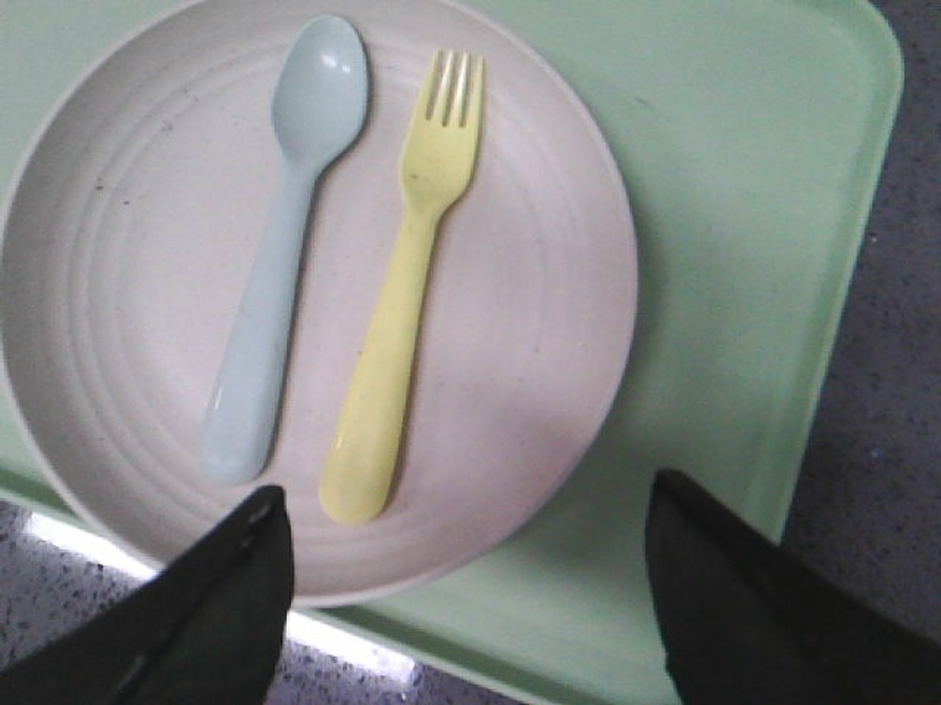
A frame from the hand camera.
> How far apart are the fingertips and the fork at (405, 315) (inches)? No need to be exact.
approx. 5 in
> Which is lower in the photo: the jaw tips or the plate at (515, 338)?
the jaw tips
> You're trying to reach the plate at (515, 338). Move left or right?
right
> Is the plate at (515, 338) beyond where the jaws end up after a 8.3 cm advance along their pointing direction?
yes
